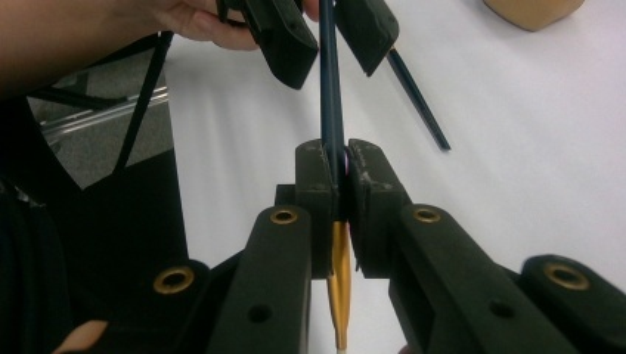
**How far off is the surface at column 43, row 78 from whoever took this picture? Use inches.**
10.7 in

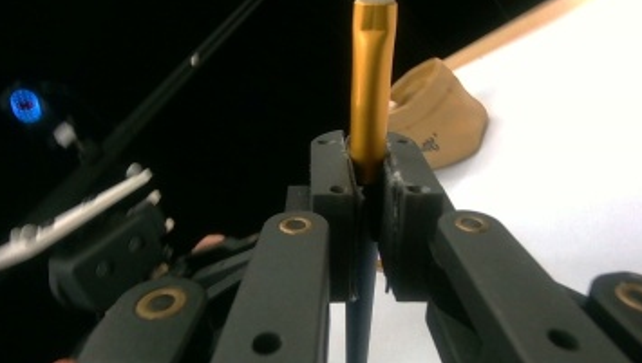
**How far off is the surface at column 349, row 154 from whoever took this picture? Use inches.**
4.1 in

